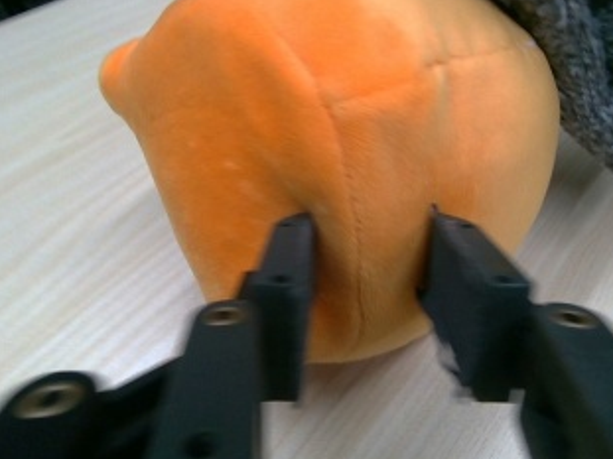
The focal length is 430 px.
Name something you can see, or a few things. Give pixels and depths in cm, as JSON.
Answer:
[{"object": "orange plush toy", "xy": [332, 140], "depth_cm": 10.2}]

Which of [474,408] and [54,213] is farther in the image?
[54,213]

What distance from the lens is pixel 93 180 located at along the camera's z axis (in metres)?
0.223

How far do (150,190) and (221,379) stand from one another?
0.573 feet

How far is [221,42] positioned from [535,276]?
0.478ft

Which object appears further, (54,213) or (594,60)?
(54,213)

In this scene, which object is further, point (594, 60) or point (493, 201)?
point (594, 60)

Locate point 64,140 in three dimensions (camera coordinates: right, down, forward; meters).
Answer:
(-0.134, -0.049, 0.245)

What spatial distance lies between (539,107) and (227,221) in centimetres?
9.6

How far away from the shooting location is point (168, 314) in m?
0.172

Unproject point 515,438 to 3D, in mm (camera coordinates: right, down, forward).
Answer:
(67, 67, 133)

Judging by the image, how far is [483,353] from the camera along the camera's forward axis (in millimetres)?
75

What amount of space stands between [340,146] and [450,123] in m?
0.031

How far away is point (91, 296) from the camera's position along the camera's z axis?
0.592 feet

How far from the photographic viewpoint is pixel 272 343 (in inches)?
2.99

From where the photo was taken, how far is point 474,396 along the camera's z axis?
79 mm

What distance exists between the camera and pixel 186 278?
181 millimetres

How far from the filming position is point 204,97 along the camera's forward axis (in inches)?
3.87
